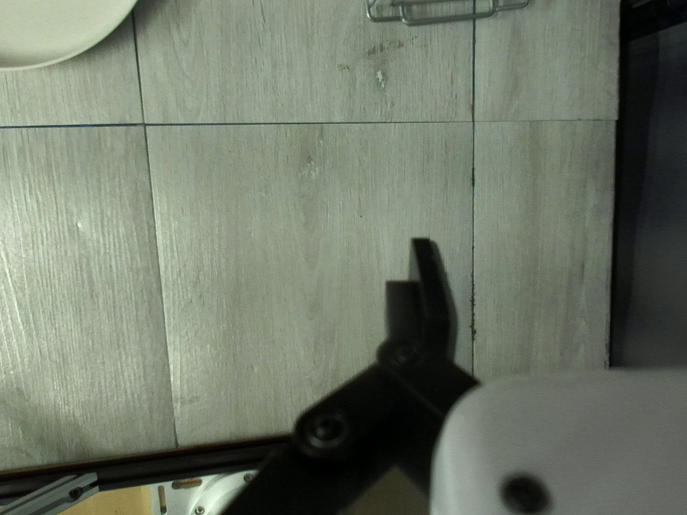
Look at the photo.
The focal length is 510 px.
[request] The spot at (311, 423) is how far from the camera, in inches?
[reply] I'd estimate 3.9 in.
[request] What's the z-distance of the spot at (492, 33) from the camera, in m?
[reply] It's about 0.491 m away.
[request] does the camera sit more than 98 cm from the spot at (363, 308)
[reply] no
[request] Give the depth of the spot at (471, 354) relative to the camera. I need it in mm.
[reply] Somewhere near 545 mm.
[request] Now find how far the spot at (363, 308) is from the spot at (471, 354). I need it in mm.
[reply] Looks like 131 mm.
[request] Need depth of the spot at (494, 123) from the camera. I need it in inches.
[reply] Its depth is about 20.0 in.
